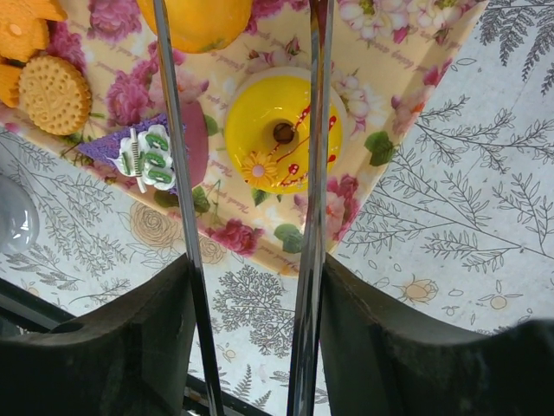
viewer distance to the floral mat near 398,78 ... 20.5 centimetres
camera depth of the orange pastry near 195,17 ... 18.2 centimetres
camera-to-yellow pastry near 283,130 distance ... 20.2 centimetres
the spot at 8,144 or the round biscuit near 54,82 farther away ... The spot at 8,144
lens-to-spot at 260,286 distance ... 26.2 centimetres
estimated depth of the spot at 370,308 ... 8.8 centimetres
